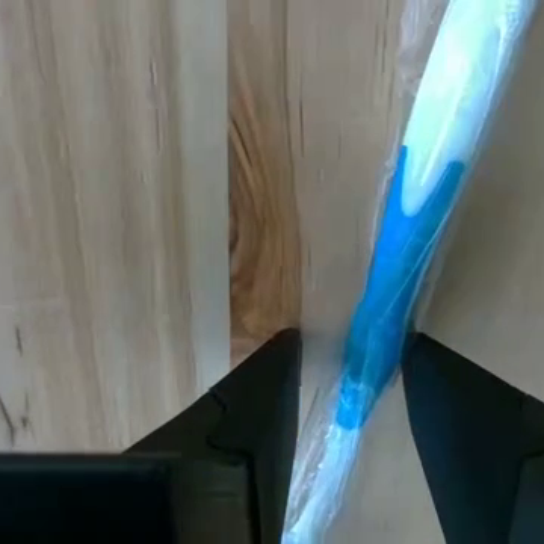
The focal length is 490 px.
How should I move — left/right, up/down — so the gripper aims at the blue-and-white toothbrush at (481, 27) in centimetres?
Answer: 2.0 to the right, 6.7 up
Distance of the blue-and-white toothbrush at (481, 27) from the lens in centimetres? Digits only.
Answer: 8.2
